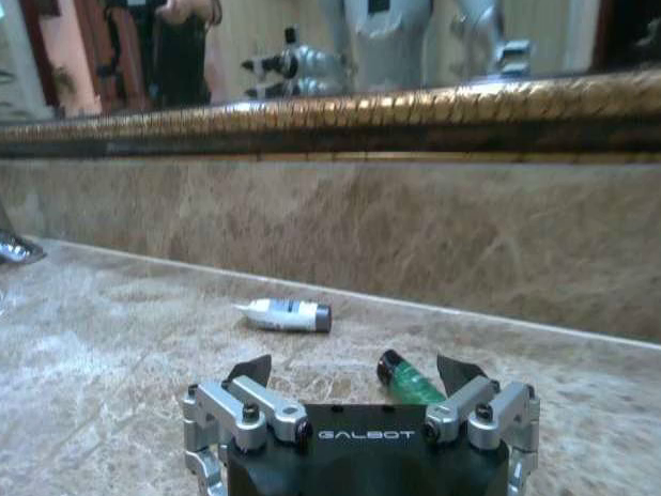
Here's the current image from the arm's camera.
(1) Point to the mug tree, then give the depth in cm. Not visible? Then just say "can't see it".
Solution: can't see it
(2) Find the green tube and give the pixel. Not visible? Then just say "can't see it".
Solution: (408, 382)
